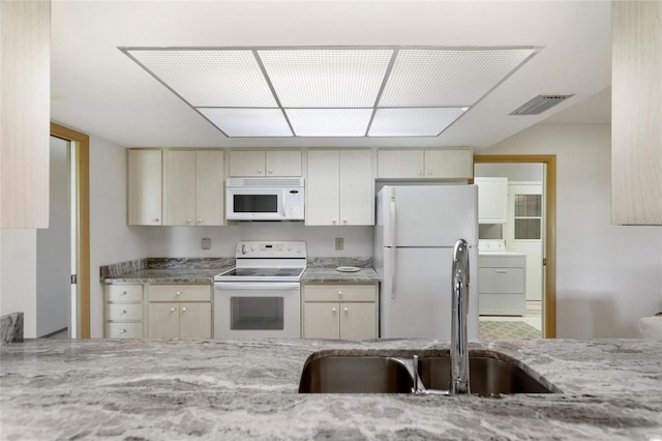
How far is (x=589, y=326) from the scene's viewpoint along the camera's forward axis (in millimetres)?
3305

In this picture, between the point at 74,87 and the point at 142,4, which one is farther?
the point at 74,87

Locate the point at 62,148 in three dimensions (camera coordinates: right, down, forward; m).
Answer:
(-3.16, -0.85, 3.85)

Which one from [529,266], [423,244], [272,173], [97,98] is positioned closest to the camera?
[97,98]

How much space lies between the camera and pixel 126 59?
4.76ft

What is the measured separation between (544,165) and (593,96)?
955 millimetres

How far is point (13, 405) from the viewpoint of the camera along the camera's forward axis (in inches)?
29.5

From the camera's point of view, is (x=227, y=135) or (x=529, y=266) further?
(x=529, y=266)

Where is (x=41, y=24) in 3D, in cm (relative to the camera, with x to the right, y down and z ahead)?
(-76, -51, 86)

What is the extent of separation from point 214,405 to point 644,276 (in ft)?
14.0

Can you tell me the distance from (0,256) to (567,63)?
8.47ft

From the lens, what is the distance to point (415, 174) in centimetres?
314

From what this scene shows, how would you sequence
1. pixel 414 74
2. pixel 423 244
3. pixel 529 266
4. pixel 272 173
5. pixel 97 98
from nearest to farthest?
pixel 414 74 < pixel 97 98 < pixel 423 244 < pixel 272 173 < pixel 529 266

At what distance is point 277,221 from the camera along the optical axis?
11.2 ft

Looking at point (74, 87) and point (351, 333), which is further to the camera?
point (351, 333)

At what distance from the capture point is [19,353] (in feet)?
3.56

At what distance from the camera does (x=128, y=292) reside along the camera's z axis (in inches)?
113

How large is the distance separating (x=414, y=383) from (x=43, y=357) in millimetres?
1178

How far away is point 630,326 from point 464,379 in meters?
3.57

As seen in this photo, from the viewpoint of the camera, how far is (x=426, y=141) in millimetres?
2914

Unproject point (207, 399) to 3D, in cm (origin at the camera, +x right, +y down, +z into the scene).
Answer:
(-30, 43, 78)

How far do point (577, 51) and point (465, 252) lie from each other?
111 cm

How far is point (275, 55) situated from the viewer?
4.67ft
